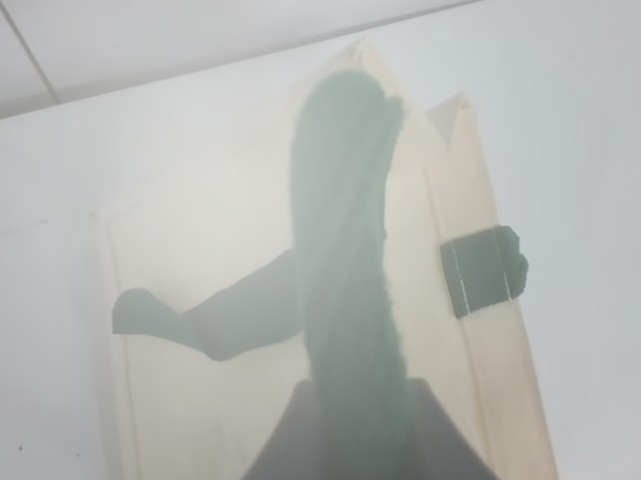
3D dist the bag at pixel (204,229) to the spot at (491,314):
19.0 centimetres
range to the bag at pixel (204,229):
46.3 centimetres
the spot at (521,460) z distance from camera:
44.5 centimetres
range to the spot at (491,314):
45.7 centimetres
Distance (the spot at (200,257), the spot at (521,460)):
23.5 centimetres
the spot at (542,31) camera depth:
53.9 centimetres
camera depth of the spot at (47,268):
47.1 centimetres
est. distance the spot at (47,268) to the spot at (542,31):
38.5 centimetres
